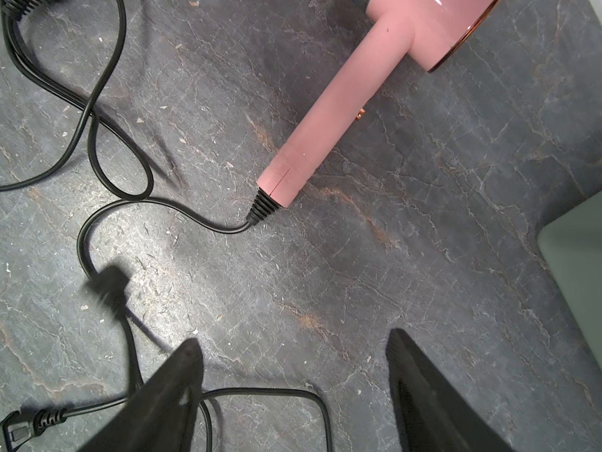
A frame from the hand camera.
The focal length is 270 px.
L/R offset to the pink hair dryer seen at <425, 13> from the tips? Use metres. I'd say 0.097 m to the right.
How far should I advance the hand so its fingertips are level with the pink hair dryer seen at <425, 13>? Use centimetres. 16.8 cm.
